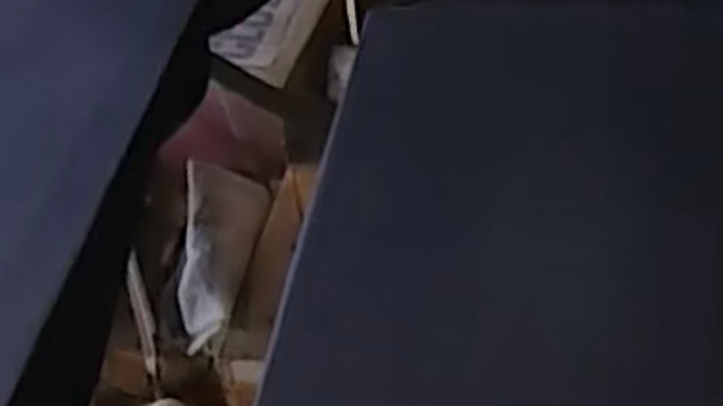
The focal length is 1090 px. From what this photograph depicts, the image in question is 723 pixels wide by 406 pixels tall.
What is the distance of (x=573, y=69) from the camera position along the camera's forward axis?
0.780m

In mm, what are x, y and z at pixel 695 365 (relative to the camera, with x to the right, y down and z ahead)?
(194, 94, 629)

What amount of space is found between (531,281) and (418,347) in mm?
83

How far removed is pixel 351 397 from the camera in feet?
2.058

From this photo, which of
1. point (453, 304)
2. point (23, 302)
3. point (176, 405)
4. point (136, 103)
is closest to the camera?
point (453, 304)

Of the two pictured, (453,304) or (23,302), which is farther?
(23,302)

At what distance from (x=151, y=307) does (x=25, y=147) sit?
26.82 inches

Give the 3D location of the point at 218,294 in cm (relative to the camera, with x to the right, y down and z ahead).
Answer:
(-17.9, 11.5, 141.2)

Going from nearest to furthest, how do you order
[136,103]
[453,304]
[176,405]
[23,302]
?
[453,304] < [23,302] < [136,103] < [176,405]

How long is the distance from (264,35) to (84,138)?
0.990 metres

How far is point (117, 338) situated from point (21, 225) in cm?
72.3

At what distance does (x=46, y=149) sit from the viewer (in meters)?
0.826

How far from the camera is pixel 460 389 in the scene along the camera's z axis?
63.4 cm

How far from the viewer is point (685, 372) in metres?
0.629

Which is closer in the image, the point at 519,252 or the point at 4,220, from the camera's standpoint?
the point at 519,252

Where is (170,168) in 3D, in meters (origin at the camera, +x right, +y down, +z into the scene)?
(-0.280, -0.052, 1.642)

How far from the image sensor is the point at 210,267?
142.5 centimetres

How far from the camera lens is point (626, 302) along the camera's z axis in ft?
2.154

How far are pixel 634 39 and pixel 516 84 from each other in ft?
0.370

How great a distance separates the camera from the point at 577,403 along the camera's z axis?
0.630m

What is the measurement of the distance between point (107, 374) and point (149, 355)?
0.197 feet

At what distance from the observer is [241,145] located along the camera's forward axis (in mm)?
1836
